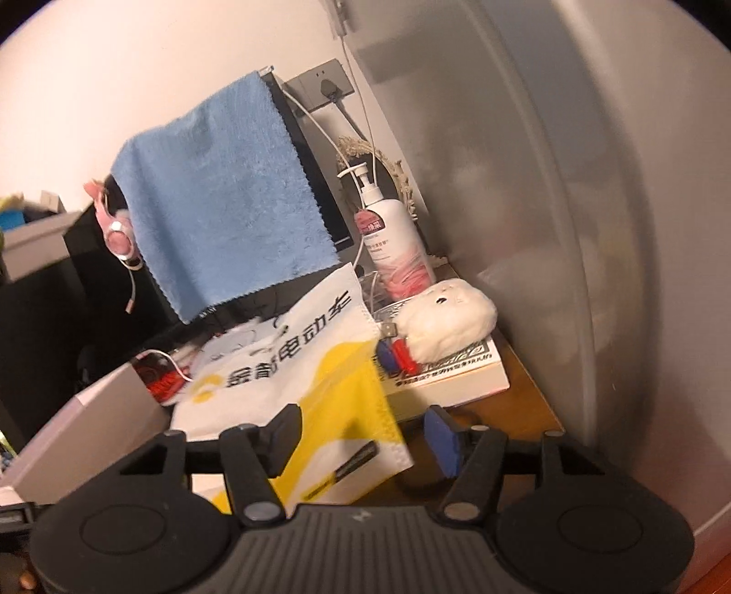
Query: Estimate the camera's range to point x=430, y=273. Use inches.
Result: Roughly 17.6 in from the viewpoint.
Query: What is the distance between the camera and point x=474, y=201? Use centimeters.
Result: It's about 23.2 cm away.
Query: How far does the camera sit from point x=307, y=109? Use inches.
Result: I'd estimate 21.9 in.
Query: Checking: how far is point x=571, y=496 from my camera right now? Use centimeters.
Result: Roughly 5.4 cm from the viewpoint.
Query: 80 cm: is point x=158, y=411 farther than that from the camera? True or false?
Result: False.
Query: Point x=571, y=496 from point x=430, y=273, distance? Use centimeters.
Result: Around 41.0 cm.
